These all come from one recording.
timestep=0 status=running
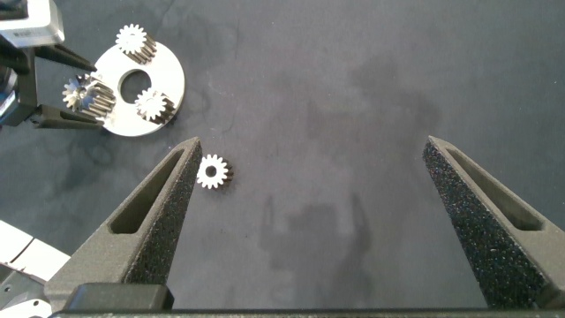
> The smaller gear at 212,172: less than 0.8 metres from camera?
Yes.
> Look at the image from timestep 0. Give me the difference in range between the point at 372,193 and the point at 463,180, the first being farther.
0.255 metres.
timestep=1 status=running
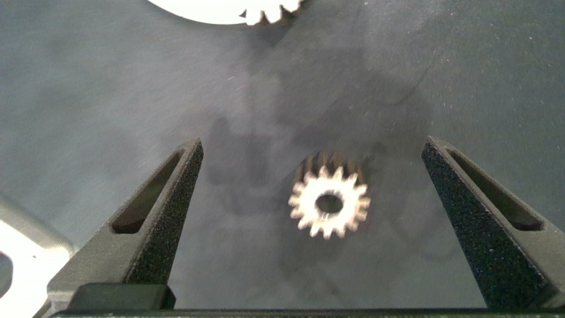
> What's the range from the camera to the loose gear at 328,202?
0.157 metres.
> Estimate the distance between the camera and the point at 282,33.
0.145 metres.
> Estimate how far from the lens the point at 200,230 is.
0.199 metres.
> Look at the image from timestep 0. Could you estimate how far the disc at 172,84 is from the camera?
0.387 metres.
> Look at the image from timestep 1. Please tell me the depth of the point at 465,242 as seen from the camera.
0.096 metres.
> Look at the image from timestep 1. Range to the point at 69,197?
0.201 metres.
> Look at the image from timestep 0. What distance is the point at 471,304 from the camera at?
0.323 metres.
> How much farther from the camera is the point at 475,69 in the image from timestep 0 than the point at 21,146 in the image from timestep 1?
0.168 metres.
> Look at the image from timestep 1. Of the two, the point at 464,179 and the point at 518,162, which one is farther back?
The point at 518,162.
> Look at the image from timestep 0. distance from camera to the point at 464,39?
0.364 metres.
